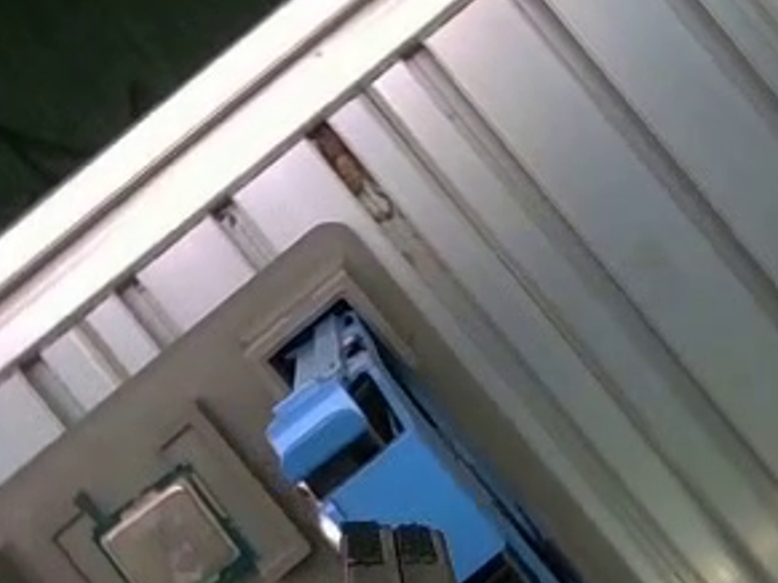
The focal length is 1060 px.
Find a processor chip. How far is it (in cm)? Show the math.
Position in the image: (169, 544)
Endpoints: (127, 579), (213, 514)
Size in the image = sqrt((213 - 127)^2 + (579 - 514)^2) = 108 px
Real size ≈ 3.3 cm
Distance from the camera = focal length * real size / size in the image = 1060 * 3.3 / 108 = 32.4 cm
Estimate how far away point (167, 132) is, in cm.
34.4
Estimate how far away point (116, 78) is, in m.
1.176
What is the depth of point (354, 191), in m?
0.348
